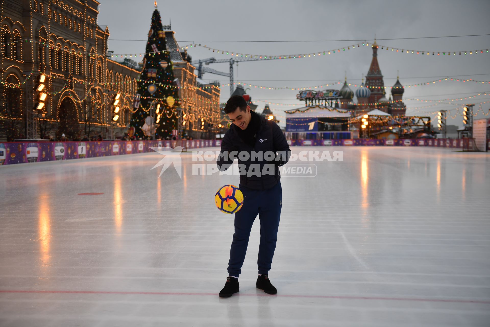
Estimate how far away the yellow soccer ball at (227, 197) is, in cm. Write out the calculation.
Endpoints: (214, 199), (243, 199)
True span ≈ 25.0 cm
Apparent span = 243 − 214 = 29 px
Focal length ≈ 430 px
Depth = focal length × true span / apparent span = 430 × 25.0 / 29 = 370.7 cm
